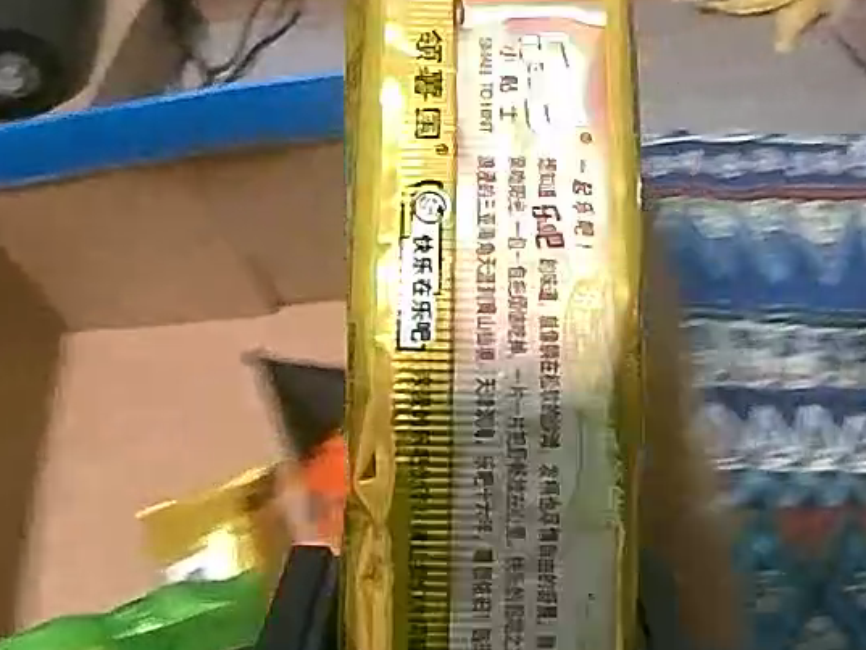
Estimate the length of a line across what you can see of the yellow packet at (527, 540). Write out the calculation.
True size ≈ 2.8 cm
Edge pixels: (345, 537), (632, 542)
Size in the image = √((632 − 345)² + (542 − 537)²) = 287 px
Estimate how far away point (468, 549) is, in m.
0.09
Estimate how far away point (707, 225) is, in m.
0.35
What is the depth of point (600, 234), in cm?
10.1
